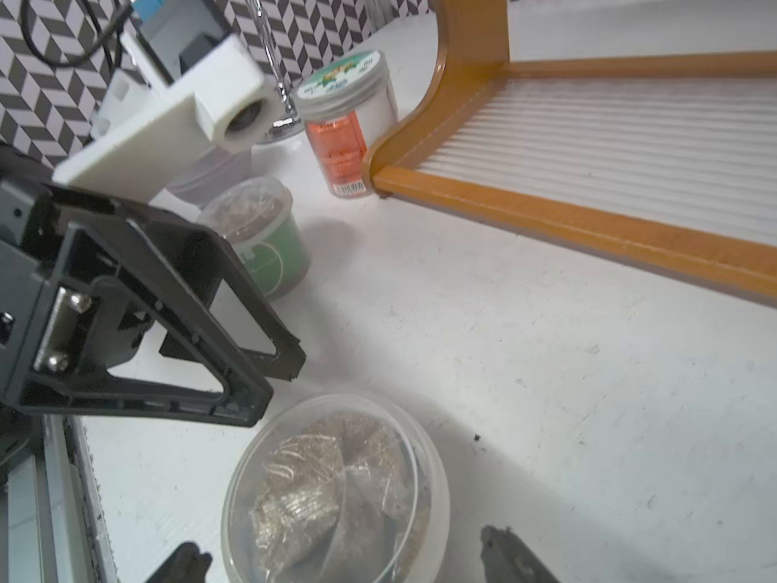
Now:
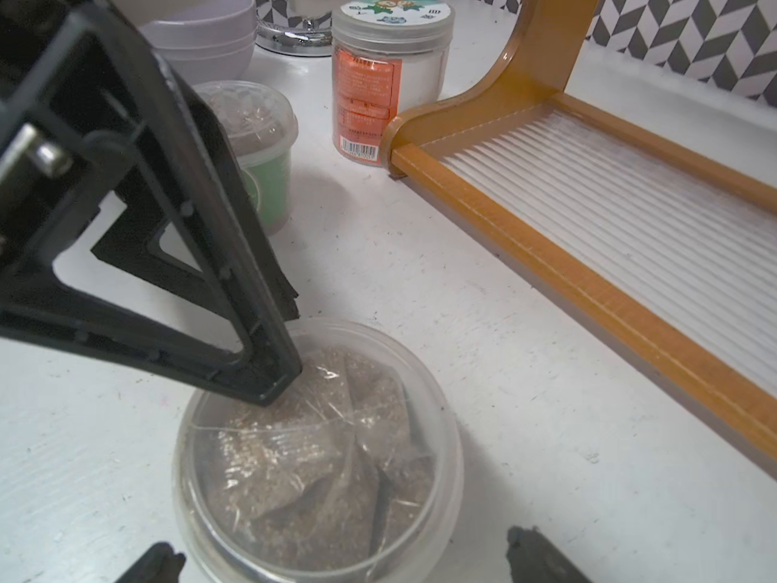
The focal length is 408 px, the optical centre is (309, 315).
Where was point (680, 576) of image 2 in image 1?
[688, 414]
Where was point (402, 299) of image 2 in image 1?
[411, 288]
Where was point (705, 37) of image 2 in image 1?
out of view
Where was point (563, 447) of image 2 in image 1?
[567, 350]
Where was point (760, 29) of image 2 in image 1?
out of view
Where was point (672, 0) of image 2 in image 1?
out of view
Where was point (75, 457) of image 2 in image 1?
[205, 483]
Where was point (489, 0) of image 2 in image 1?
hidden
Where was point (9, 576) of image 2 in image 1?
hidden
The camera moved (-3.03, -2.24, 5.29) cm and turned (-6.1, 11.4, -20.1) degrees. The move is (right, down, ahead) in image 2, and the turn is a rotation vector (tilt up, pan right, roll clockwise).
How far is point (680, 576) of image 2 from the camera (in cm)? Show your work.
Same point in image 1: (688, 414)
Lens distortion: small, but non-square pixels can throw off triangulation
Depth by eye ≈ 14.0 cm
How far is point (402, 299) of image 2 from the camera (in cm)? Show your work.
Same point in image 1: (411, 288)
Lens distortion: small
Corrected for the turn = (411, 288) rotated by (6.1, -11.4, 20.1) degrees = (340, 268)
Shift in x = 340 - 402 = -62 px
Pixels from centre = 340 - 309 = 31 px
Depth = (focal length · move right - pixels from centre · move ahead) / shift = (408 · (-3.03) - 31 · 5.29) / (-62) = (-1236.24 - 163.99) / (-62) = -1400.23 / (-62) = 22.6 cm
